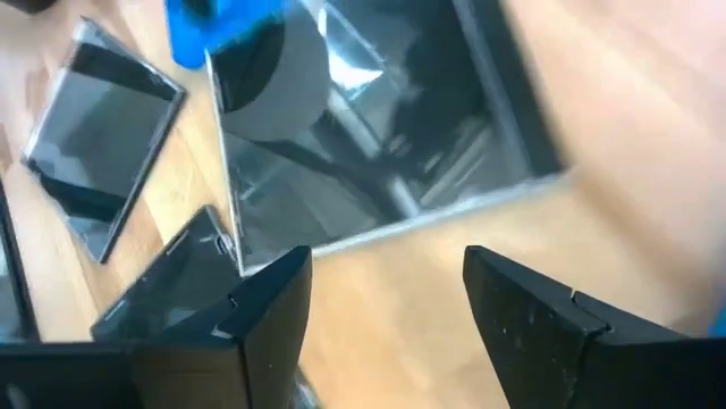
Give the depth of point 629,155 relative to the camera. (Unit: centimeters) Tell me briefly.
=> The camera sees point 629,155 at a depth of 12.5 cm.
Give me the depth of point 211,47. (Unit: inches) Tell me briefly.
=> The range from the camera to point 211,47 is 8.7 in.
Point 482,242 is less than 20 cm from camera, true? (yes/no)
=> yes
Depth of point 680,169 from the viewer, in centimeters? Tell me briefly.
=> The estimated depth of point 680,169 from the camera is 11.9 cm.
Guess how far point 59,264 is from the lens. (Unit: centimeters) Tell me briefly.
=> The distance from the camera to point 59,264 is 26.1 cm.
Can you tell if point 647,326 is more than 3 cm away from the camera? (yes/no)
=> yes
